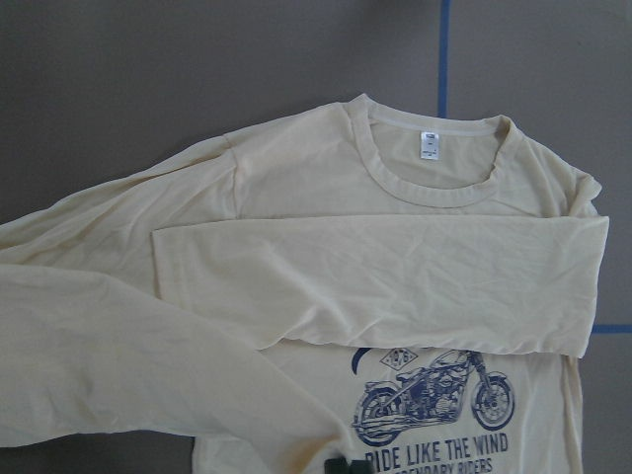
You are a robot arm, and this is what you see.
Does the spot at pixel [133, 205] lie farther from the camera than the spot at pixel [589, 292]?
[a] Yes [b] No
b
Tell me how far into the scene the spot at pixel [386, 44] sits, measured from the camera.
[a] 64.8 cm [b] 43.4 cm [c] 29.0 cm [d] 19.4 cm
b
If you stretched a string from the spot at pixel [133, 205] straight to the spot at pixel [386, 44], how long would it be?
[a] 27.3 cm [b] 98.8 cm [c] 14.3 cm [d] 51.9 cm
a
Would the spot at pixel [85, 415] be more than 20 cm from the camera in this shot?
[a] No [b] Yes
b
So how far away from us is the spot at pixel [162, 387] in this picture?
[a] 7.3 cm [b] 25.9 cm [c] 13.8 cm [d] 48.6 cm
b
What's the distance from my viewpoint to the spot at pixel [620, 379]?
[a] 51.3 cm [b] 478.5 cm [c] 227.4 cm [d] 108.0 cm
a
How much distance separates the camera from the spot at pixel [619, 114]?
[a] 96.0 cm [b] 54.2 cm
b
